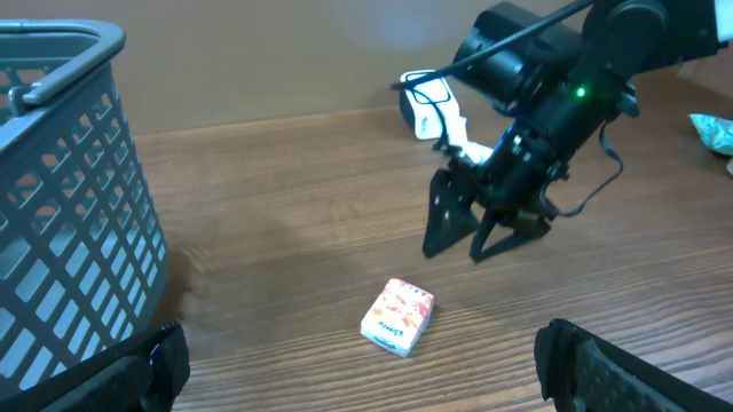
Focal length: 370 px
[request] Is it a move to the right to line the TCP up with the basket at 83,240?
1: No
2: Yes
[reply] 1
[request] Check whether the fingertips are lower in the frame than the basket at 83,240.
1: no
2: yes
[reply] 2
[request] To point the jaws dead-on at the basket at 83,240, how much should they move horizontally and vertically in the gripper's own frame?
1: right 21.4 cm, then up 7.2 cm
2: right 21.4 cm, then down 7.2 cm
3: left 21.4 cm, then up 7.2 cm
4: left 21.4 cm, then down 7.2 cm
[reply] 4
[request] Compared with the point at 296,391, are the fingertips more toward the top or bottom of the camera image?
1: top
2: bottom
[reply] 1
